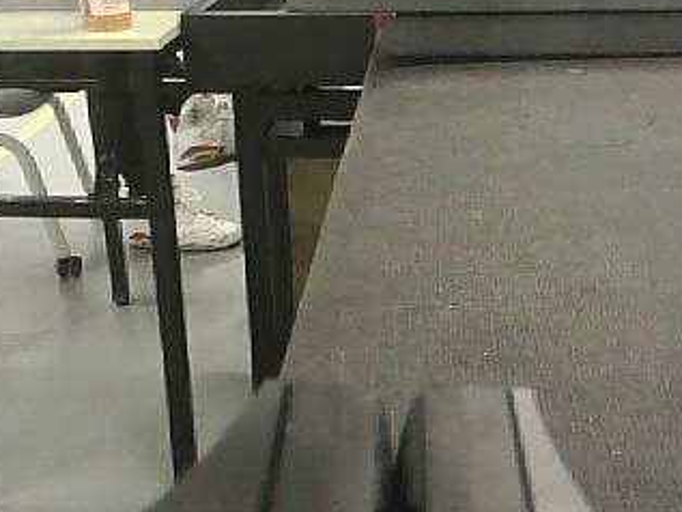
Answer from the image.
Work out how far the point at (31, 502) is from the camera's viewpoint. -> 1643 millimeters.
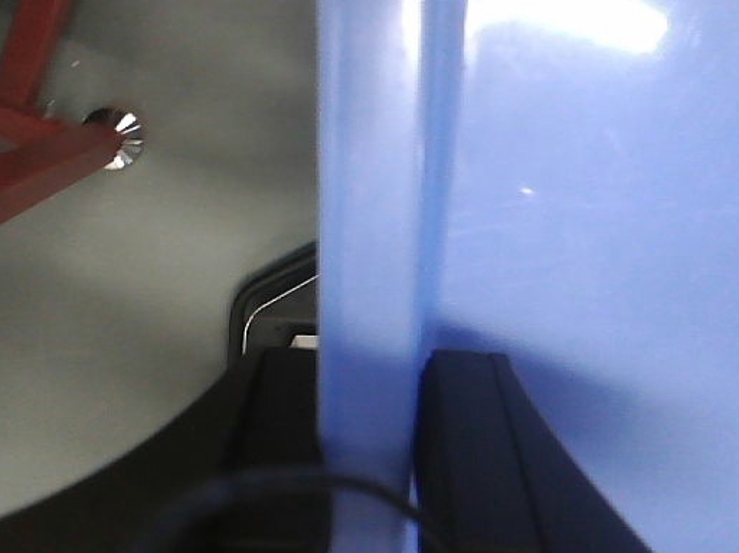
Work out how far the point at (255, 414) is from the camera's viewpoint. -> 99 millimeters.
